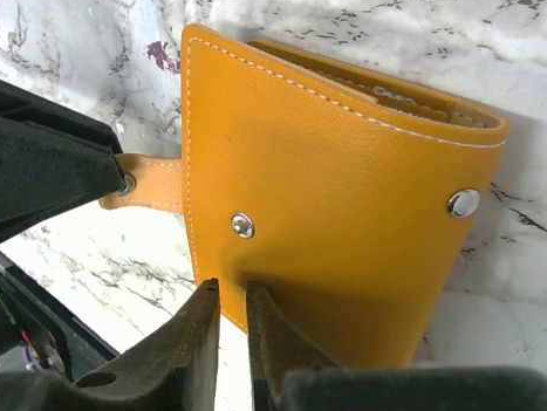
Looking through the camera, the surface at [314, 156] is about 4.2 in away.
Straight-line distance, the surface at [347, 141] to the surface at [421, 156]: 0.6 in.
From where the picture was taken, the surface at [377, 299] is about 4.5 in away.
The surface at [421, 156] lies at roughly 3.5 in from the camera.
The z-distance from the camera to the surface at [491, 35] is 3.6 in.
